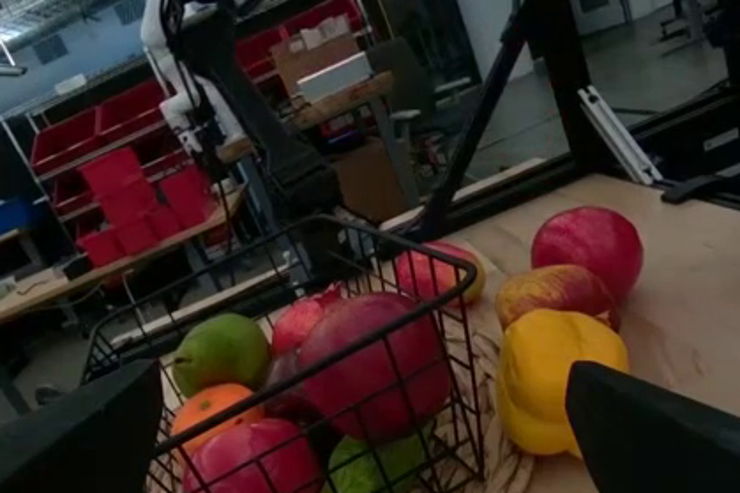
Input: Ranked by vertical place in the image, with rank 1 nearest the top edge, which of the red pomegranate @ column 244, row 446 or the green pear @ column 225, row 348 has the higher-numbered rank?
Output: the red pomegranate
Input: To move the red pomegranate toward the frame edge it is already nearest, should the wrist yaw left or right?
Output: right
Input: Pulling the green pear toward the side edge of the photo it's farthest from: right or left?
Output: right
